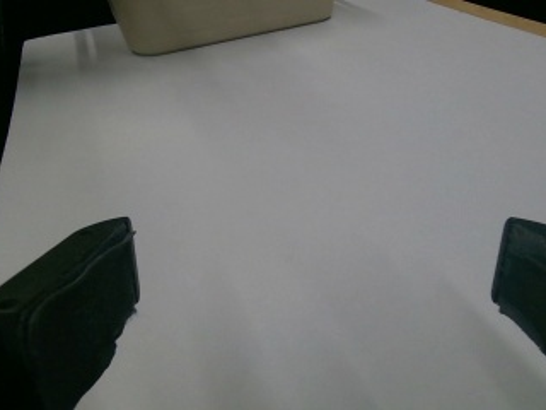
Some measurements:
Between point <374, 55> and point <302, 371>, the one closer to the camera is point <302, 371>.
Between point <227, 332> and point <220, 111>, the one closer to the camera is point <227, 332>.
Between point <488, 38> and point <313, 277>, the one closer to the camera is point <313, 277>.
